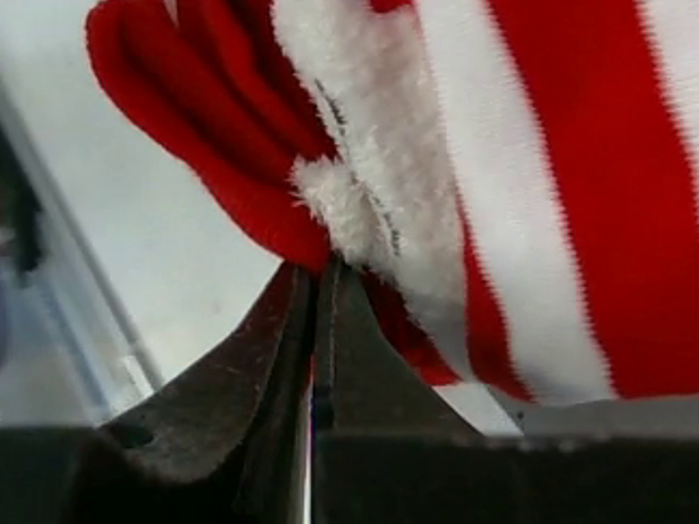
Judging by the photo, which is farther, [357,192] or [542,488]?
[357,192]

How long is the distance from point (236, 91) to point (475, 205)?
2.08 inches

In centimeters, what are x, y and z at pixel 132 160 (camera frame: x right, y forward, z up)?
(-6.7, 26.2, 3.2)

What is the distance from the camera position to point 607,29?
0.276 ft

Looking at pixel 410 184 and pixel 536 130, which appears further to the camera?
pixel 410 184

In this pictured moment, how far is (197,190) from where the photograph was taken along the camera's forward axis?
0.739ft

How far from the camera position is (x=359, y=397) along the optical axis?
0.285ft

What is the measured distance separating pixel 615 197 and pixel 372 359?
3.3 centimetres

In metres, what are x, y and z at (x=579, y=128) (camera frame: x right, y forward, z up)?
(0.024, 0.089, 0.014)

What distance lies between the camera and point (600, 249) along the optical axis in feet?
0.296

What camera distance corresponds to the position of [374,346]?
103 mm

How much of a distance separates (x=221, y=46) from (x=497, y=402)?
7.4cm

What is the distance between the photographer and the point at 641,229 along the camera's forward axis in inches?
3.39

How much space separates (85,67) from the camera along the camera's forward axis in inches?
10.79

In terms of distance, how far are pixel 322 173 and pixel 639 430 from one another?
59mm

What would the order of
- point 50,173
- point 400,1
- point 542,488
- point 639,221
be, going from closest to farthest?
point 542,488 < point 639,221 < point 400,1 < point 50,173

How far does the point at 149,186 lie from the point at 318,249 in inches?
5.23

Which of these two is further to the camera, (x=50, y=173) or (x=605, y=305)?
(x=50, y=173)

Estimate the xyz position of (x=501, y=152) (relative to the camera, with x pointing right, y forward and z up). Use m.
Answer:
(0.018, 0.097, 0.013)

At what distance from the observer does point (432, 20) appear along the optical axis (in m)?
0.100

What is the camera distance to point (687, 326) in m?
0.086

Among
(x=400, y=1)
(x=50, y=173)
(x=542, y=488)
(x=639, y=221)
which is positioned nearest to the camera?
(x=542, y=488)

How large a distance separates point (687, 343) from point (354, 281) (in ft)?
0.179
